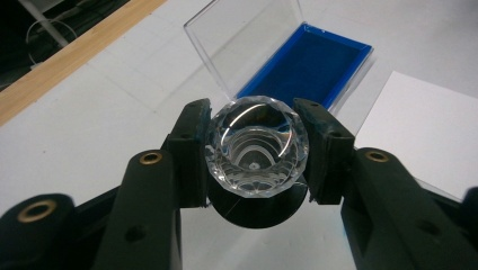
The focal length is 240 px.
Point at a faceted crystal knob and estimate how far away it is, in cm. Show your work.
Position in the image: (256, 135)
Edges: (257, 97), (257, 197)
Apparent size = 197 - 97 = 100 px
Real size: about 4.0 cm
Depth = focal length * real size / apparent size = 240 * 4.0 / 100 = 9.6 cm
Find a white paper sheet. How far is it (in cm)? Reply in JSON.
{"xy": [421, 125], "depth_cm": 22.1}
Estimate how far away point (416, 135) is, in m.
0.217
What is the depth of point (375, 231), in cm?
6.1
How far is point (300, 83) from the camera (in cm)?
24.7
